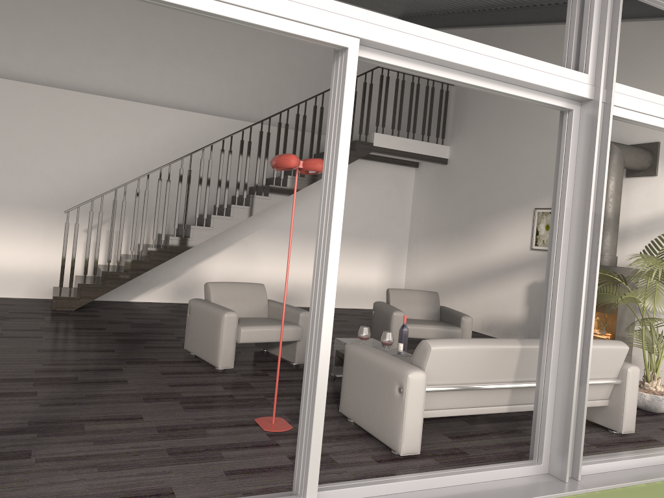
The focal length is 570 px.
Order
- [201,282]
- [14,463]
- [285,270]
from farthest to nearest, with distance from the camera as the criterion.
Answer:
[285,270]
[201,282]
[14,463]

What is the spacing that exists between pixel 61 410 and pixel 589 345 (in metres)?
3.30

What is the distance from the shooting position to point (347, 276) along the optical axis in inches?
405

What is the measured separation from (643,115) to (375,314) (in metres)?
3.97

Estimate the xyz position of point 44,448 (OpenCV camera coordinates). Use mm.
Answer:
(-1560, 1203, 3118)

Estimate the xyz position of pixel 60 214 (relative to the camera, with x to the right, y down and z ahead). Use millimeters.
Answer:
(-3889, -178, 8235)

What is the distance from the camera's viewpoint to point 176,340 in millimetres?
6191

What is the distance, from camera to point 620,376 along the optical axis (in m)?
4.30

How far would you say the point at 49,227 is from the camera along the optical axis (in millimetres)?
8182

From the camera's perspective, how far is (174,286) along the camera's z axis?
8964 millimetres

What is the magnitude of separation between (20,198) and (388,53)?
697 centimetres

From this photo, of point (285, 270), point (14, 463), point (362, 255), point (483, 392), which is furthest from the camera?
point (362, 255)

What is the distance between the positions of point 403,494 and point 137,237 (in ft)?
22.2

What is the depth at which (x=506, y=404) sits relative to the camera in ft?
12.9

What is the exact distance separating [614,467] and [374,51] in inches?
113

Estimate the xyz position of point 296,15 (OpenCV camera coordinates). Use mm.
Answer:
(-158, -924, 2517)

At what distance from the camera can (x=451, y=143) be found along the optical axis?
9.89 m

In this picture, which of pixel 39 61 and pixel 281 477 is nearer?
pixel 281 477

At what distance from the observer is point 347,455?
11.2 feet

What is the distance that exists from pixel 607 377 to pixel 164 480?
321 centimetres

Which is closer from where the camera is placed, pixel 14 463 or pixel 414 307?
pixel 14 463

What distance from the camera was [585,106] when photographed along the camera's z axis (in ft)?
11.1

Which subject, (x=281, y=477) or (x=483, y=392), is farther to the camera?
(x=483, y=392)
